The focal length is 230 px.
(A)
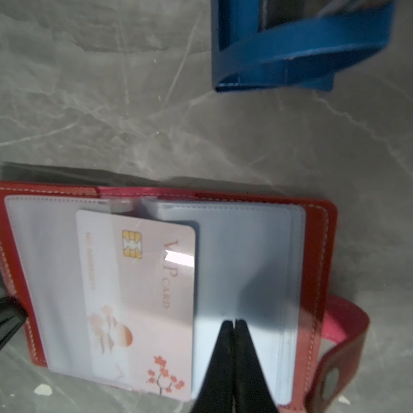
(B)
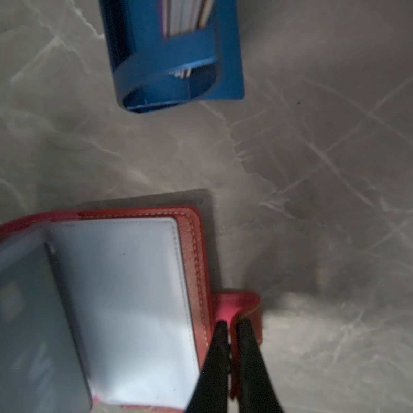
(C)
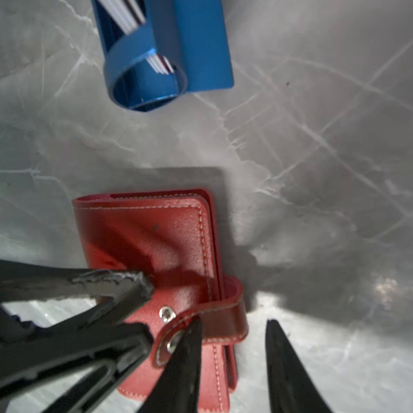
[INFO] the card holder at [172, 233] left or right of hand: left
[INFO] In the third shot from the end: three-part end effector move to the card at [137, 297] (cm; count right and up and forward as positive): (-4, 0, 2)
